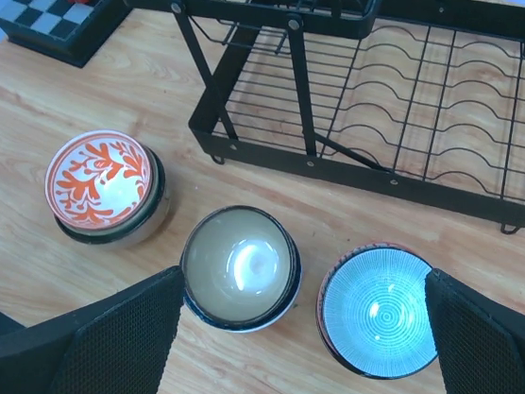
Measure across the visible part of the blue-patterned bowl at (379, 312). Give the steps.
True span ≈ 11.4 cm
Edge pixels: (372, 246), (379, 378)
Span in pixels = √((379 − 372)² + (378 − 246)²) = 132 px
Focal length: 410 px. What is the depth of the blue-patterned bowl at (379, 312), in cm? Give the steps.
Distance from the camera = focal length × true span / span in pixels = 410 × 11.4 / 132 = 35.4 cm
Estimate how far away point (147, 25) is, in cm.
64.8
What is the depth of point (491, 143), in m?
0.52
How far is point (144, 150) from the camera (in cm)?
44.6
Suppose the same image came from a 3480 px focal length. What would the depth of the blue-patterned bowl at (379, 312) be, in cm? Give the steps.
Distance from the camera = focal length × true span / span in pixels = 3480 × 11.4 / 132 = 300.5 cm
